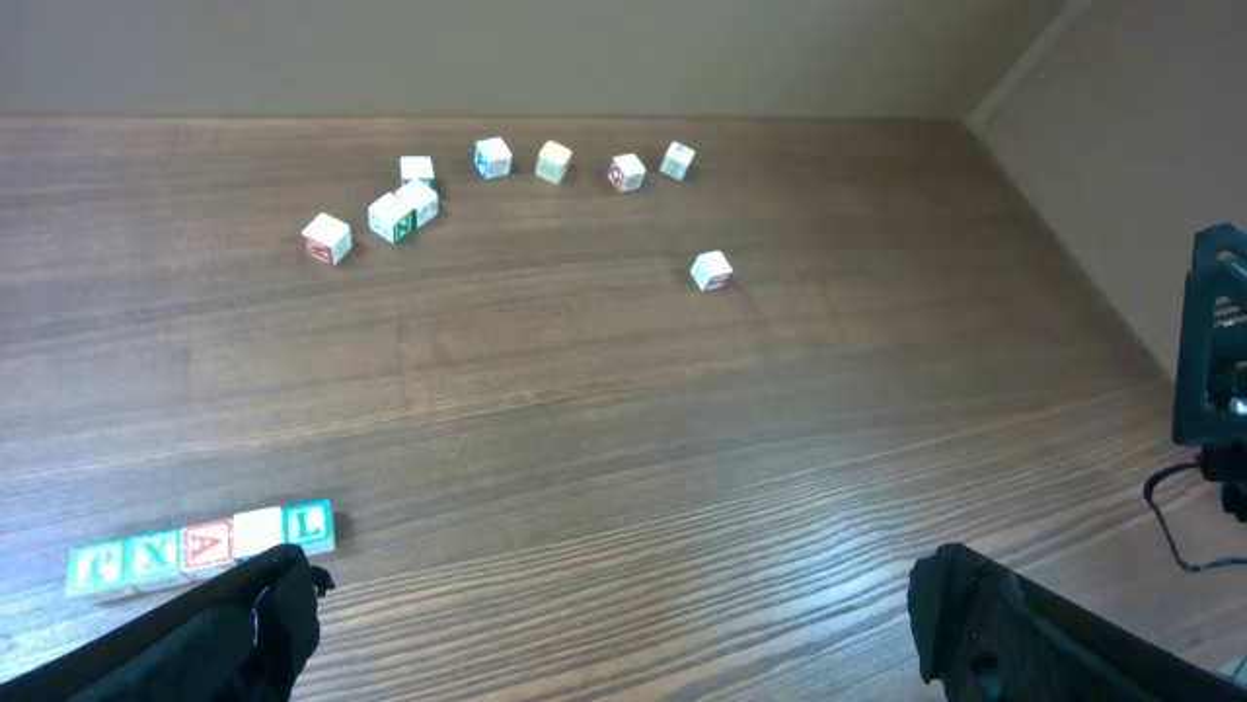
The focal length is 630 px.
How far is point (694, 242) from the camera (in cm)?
72.6
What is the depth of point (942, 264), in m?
0.83
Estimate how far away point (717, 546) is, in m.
0.55
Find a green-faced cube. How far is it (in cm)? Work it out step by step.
Location: (304, 517)
Opposite edges: (306, 503), (311, 553)
Size in pixels = sqrt((311 - 306)^2 + (553 - 503)^2) = 50 px
Physical size: about 3.5 cm
Distance = focal length * physical size / size in pixels = 630 * 3.5 / 50 = 44.1 cm
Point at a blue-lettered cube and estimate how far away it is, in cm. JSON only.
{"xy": [98, 562], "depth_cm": 40.0}
